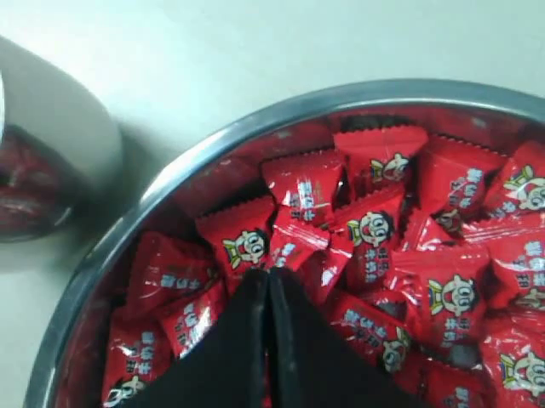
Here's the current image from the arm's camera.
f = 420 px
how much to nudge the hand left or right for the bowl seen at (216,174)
left 1.7 cm
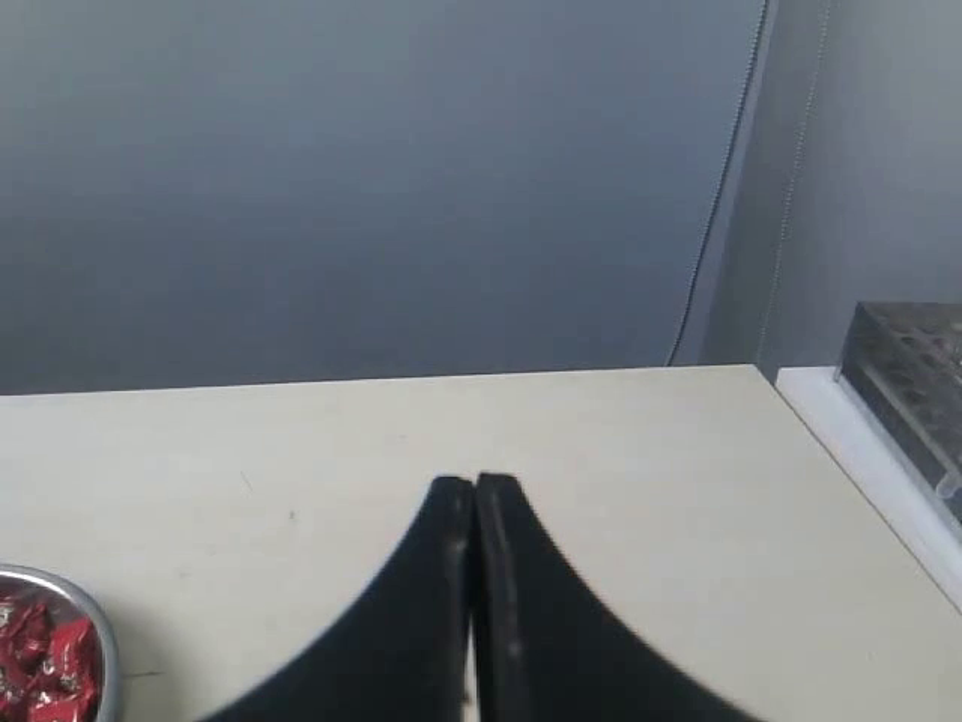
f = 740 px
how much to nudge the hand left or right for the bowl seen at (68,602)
left 23.7 cm
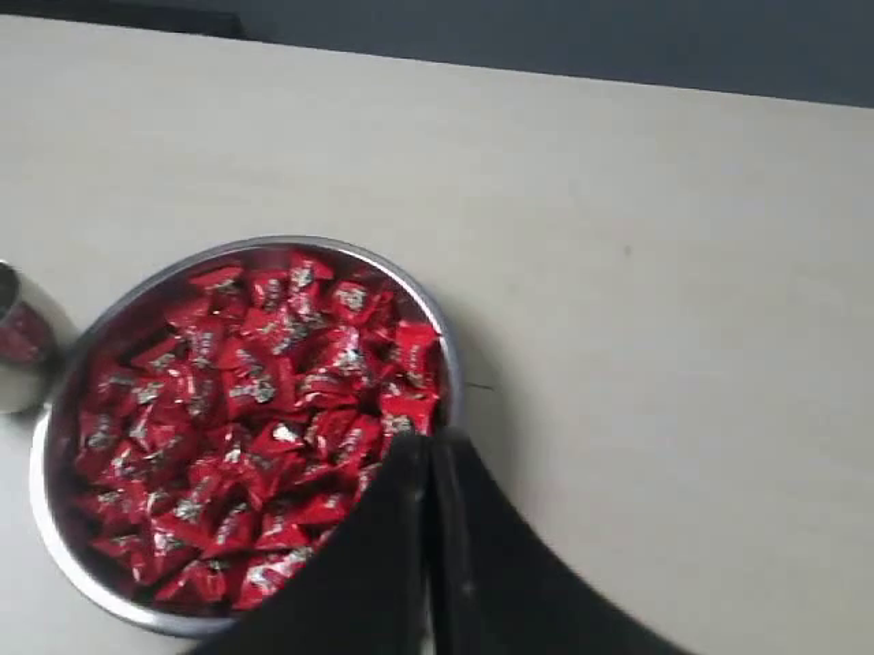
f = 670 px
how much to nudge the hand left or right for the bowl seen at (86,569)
left 16.0 cm
